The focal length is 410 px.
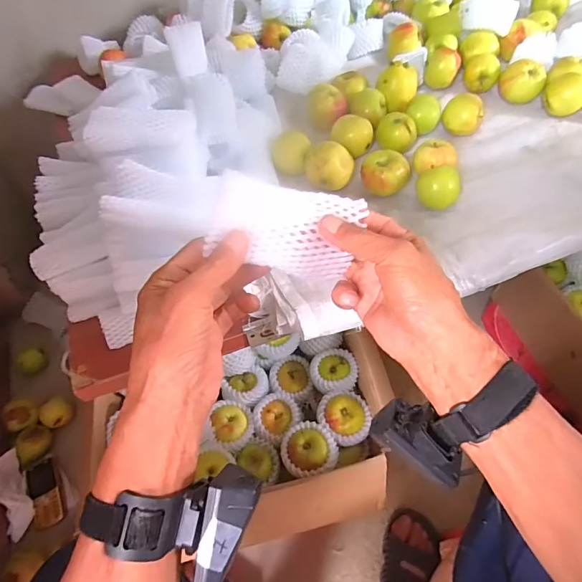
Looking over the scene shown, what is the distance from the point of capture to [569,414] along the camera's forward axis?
0.71m

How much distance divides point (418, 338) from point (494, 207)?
39.2cm

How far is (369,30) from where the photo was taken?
0.77 m

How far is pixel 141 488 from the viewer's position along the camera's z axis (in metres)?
0.24

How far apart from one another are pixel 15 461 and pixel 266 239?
2.406 ft

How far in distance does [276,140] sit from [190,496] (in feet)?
1.57

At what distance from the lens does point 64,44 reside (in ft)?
2.92

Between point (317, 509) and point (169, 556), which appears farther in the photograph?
point (317, 509)

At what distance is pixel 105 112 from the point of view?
0.51 meters

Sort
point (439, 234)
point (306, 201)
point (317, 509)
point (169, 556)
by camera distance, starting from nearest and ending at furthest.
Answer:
1. point (169, 556)
2. point (306, 201)
3. point (439, 234)
4. point (317, 509)

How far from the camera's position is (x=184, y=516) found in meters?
0.26

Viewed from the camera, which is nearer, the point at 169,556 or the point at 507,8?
the point at 169,556

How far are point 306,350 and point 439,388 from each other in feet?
1.35

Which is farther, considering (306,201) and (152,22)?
(152,22)

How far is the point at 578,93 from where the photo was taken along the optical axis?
0.64 m

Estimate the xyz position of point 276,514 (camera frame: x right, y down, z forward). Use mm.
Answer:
(-23, 352, 646)

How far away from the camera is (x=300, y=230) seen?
1.084 feet

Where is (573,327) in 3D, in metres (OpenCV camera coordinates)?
(0.462, 0.059, 0.670)

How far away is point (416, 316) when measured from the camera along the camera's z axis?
0.29m

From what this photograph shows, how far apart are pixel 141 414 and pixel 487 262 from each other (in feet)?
1.47

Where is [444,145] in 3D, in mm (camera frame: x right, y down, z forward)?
(218, -205, 580)

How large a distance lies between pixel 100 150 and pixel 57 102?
0.39 meters

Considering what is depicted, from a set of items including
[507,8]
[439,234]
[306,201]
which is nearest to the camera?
[306,201]
